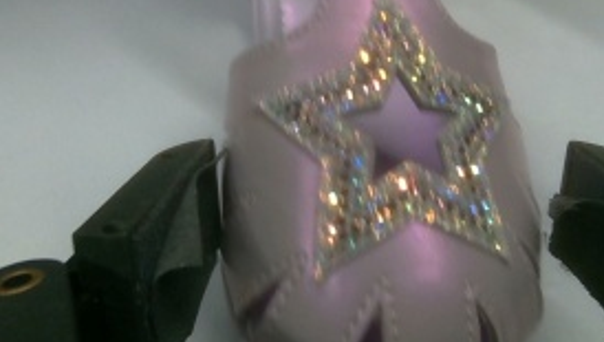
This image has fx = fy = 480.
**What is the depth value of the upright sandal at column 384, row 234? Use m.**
Its depth is about 0.066 m.

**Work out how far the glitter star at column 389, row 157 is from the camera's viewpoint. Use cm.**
It's about 7.1 cm away.

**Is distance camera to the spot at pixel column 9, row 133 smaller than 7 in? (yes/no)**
yes

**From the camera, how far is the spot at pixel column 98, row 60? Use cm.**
It's roughly 14.4 cm from the lens.

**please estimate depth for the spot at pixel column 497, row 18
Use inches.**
Somewhere near 6.4 in.

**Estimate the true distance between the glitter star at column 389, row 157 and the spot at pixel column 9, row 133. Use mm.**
About 108 mm, straight-line.

